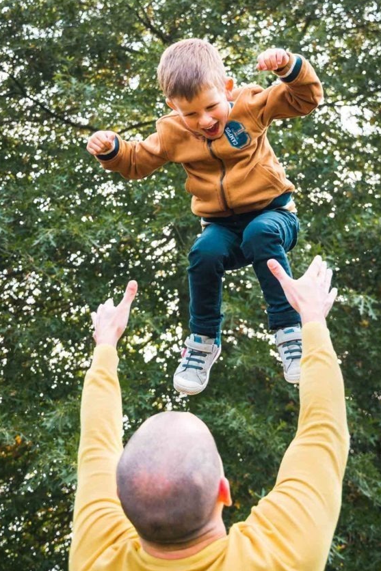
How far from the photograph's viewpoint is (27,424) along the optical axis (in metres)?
6.31

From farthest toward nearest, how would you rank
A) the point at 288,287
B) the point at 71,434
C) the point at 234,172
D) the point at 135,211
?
the point at 135,211, the point at 71,434, the point at 234,172, the point at 288,287

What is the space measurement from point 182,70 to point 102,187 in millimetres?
5159

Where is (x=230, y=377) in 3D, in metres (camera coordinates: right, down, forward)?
(0.34, 0.79, 7.12)

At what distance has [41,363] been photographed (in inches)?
289

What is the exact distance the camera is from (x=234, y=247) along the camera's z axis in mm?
3025

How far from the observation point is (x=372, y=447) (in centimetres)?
747

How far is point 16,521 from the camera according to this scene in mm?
7718

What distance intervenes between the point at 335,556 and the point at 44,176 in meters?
4.02

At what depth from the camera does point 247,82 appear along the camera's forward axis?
633cm

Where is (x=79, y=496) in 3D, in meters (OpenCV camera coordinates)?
(-0.24, 0.46, 1.84)

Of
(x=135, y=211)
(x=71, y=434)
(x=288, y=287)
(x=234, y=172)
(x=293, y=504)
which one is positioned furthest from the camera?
(x=135, y=211)

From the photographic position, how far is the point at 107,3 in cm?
793

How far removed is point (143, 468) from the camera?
5.32 feet

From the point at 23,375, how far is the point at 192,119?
4959 mm

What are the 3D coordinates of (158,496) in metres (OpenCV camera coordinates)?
(-0.06, 0.40, 1.59)

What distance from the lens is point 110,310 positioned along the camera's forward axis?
2.33 metres

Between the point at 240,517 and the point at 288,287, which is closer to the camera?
the point at 288,287

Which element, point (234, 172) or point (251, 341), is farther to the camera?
point (251, 341)

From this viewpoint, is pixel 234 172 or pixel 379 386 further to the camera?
pixel 379 386

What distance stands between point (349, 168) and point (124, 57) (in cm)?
265

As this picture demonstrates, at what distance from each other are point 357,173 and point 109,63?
2869mm

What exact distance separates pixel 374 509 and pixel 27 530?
10.3 ft
